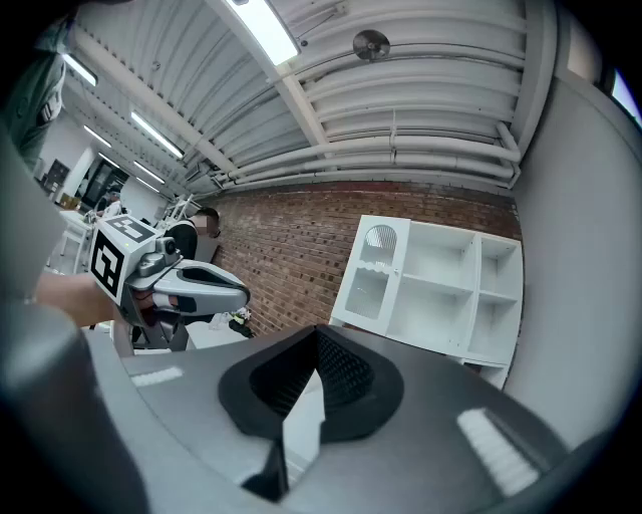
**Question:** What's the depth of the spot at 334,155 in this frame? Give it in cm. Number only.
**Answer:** 138.7

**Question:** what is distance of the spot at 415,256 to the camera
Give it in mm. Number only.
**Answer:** 951

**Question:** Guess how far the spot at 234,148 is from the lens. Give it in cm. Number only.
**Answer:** 201.8

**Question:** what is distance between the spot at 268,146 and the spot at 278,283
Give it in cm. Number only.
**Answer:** 186.9

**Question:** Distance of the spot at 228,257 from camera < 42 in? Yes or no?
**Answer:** no

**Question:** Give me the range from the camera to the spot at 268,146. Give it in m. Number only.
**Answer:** 1.834

